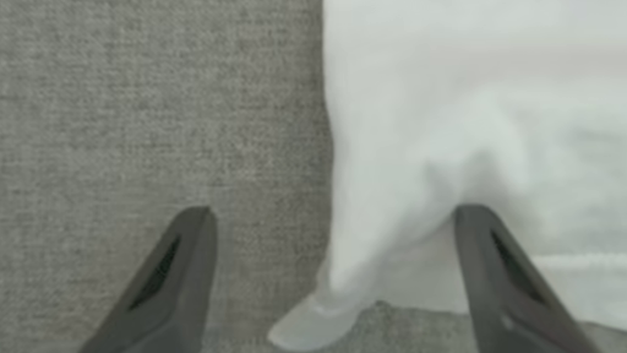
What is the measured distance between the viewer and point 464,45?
102 mm

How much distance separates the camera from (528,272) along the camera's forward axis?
0.273 ft

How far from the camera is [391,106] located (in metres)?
0.095

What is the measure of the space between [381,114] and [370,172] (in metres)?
0.010

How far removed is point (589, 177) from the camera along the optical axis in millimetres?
95

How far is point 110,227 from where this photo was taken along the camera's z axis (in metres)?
0.113

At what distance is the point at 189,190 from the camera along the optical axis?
0.376ft

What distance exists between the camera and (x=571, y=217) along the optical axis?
98 millimetres

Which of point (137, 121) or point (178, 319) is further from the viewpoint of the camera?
point (137, 121)

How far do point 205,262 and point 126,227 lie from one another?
27mm

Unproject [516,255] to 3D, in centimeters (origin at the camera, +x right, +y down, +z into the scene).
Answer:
(2.9, 1.2, 8.6)

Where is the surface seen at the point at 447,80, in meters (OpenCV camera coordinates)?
(0.022, -0.015, 0.096)

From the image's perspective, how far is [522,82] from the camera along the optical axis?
0.306 feet

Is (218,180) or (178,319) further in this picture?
(218,180)

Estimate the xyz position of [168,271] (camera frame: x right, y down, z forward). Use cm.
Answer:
(-2.1, 1.4, 9.0)

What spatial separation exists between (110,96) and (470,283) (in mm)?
74

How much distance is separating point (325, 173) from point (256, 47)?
0.094 feet

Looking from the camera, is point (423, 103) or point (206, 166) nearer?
point (423, 103)

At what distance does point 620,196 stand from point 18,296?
105mm

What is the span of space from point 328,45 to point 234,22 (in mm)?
25

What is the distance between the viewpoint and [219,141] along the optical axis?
11.6 centimetres
